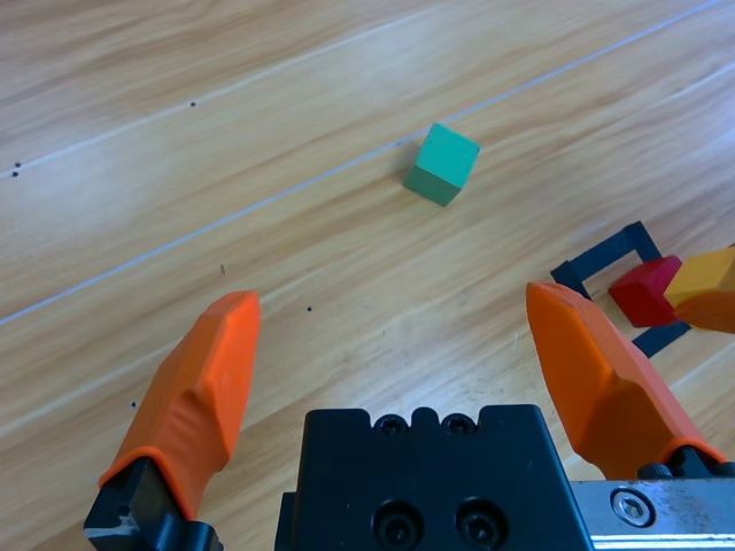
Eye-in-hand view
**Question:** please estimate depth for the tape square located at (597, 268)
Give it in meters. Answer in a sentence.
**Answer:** The depth is 0.380m.

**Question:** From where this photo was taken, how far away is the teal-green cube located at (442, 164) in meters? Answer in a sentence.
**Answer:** The depth is 0.331m.

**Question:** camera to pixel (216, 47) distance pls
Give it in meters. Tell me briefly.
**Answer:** Close to 0.365m.

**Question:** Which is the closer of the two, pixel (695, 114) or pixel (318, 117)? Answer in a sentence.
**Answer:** I'd say pixel (318, 117).

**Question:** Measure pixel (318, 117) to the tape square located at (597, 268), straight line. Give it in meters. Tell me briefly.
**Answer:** Just about 0.265m.

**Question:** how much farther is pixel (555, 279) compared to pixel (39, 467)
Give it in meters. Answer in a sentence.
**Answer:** It's 0.079m farther away.

